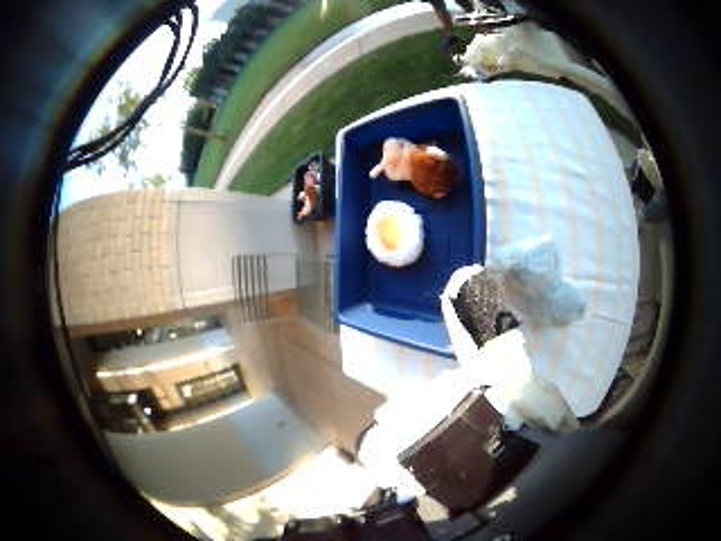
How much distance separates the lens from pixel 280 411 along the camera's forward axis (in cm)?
271.9

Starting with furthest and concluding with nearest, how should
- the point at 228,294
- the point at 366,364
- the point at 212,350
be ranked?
1. the point at 212,350
2. the point at 228,294
3. the point at 366,364

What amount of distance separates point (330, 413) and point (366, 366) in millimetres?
2321

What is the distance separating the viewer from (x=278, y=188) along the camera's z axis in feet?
7.071

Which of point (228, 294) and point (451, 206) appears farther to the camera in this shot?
point (228, 294)

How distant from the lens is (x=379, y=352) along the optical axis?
1.252 ft

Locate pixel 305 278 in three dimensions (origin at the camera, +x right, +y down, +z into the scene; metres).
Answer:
(-0.387, 0.082, 1.181)

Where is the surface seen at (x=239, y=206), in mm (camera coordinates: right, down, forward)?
(-902, -457, 1081)

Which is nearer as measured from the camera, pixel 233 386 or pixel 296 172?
pixel 296 172

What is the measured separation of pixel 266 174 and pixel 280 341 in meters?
2.706

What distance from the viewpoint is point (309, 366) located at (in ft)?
6.469

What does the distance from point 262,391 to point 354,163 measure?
18.383 feet

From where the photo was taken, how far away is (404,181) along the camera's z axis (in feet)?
1.032

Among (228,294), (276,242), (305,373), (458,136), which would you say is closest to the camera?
(458,136)

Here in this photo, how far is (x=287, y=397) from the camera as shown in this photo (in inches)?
105.27

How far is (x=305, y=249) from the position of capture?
1.555 metres

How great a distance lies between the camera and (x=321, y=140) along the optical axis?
155.9 centimetres

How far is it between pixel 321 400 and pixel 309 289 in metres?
1.849

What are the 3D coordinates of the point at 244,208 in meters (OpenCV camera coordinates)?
(-0.878, -0.445, 1.110)

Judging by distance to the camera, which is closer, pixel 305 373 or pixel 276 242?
pixel 276 242

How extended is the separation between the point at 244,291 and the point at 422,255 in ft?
3.968

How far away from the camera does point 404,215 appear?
268mm

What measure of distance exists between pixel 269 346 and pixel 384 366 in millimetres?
3165
